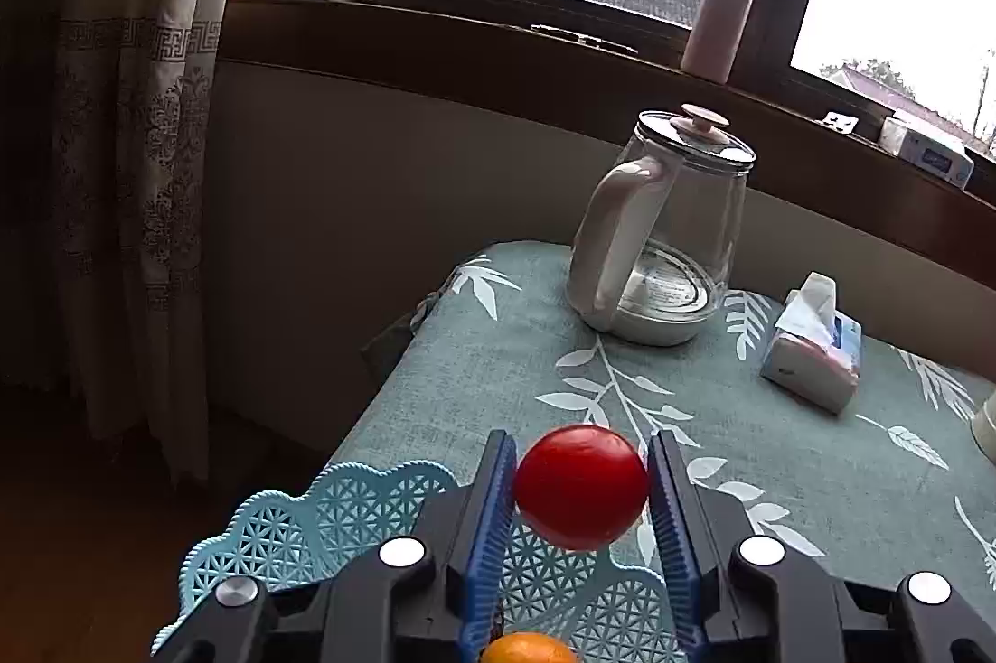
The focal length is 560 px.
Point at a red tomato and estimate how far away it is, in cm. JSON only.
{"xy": [581, 485], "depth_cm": 10.9}
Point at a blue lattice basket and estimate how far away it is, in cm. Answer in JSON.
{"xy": [611, 600], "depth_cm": 23.7}
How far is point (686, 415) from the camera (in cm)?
42.4
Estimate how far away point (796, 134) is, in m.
0.663
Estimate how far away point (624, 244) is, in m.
0.453
